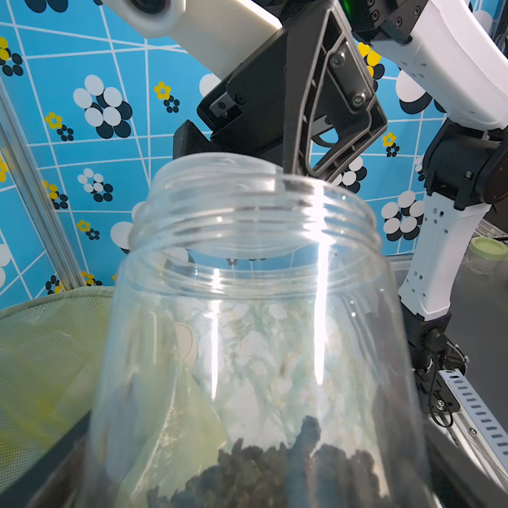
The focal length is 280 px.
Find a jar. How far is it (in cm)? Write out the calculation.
Pixel: (487, 251)
Endpoints: (478, 273), (492, 238)
Size in pixels = sqrt((492 - 478)^2 + (273 - 238)^2) = 38 px
Actual size: about 9.2 cm
Depth = focal length * actual size / size in pixels = 280 * 9.2 / 38 = 67.8 cm
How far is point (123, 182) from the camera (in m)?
0.666
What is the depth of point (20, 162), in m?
0.595
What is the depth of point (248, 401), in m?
0.061
